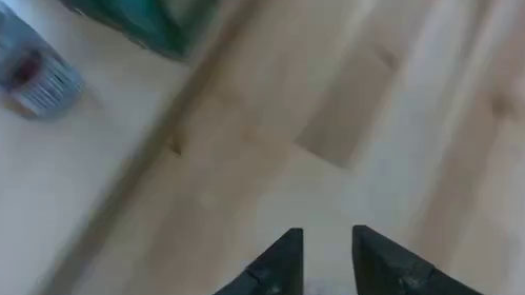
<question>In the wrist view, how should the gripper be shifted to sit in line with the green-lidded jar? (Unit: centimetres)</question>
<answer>7.6 cm to the left and 7.6 cm up</answer>
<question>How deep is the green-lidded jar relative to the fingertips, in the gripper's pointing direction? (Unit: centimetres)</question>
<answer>around 9.2 cm</answer>
